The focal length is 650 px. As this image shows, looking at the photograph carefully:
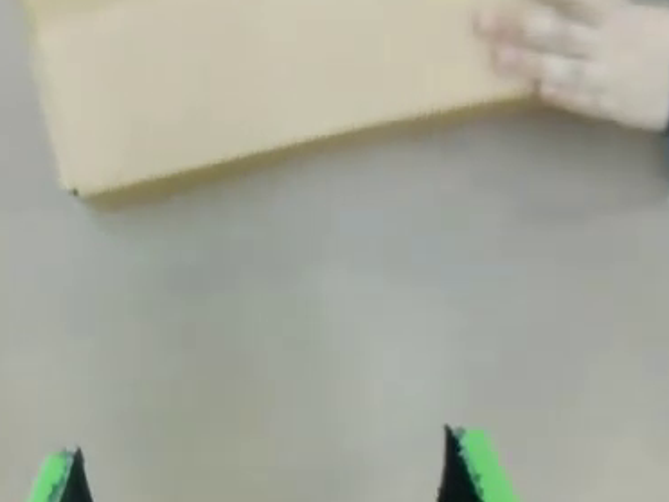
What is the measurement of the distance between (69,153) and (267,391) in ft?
0.716

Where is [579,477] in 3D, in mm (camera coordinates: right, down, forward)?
(209, 181, 498)

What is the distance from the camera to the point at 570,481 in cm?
49.7

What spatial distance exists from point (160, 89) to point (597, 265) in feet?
1.165

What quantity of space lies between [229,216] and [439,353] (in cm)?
18.1

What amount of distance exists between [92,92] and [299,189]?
0.169 m

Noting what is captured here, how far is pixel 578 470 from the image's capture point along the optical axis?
0.498 m

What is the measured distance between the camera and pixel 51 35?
12.87 inches

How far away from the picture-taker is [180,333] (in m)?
0.444

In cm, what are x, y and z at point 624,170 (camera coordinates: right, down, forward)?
(23.8, -6.9, 50.1)

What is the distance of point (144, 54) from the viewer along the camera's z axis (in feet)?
1.107

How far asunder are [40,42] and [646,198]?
1.512 feet

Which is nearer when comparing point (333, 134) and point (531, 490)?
point (333, 134)

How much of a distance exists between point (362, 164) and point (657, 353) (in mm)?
296

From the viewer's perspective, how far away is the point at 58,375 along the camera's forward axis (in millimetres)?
430

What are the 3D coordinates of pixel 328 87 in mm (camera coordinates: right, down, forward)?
(-2, -90, 355)

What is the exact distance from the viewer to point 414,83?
0.363 meters

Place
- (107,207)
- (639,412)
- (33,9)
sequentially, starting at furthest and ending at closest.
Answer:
(639,412)
(107,207)
(33,9)

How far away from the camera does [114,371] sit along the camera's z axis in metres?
0.436

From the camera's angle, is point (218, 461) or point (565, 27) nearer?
point (565, 27)

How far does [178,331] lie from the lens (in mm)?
444

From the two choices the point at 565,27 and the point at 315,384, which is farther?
the point at 315,384

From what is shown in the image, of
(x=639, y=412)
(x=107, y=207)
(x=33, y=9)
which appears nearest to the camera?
(x=33, y=9)
